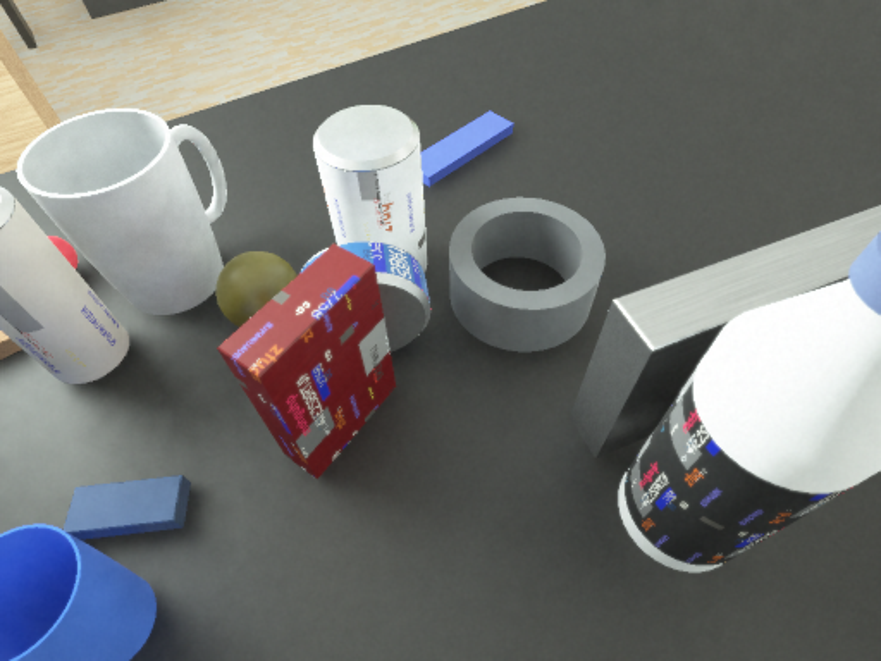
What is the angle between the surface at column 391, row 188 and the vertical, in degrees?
0
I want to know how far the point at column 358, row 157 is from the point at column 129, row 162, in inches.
7.4
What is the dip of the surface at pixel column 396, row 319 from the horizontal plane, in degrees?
90
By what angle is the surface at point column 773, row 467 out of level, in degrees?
90
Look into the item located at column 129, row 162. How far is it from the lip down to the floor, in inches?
4.6
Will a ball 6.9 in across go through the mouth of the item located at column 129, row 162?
no
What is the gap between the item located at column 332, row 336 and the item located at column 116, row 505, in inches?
2.3
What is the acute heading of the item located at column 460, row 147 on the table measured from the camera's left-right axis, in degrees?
44
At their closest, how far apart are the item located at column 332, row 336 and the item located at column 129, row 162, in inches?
5.3
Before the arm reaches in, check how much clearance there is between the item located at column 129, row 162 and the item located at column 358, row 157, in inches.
3.5
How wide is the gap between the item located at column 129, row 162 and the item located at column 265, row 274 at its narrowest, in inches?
0.9
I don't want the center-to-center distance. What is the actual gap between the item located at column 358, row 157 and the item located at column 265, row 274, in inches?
1.4
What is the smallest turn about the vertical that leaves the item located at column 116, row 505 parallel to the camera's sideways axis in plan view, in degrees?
6
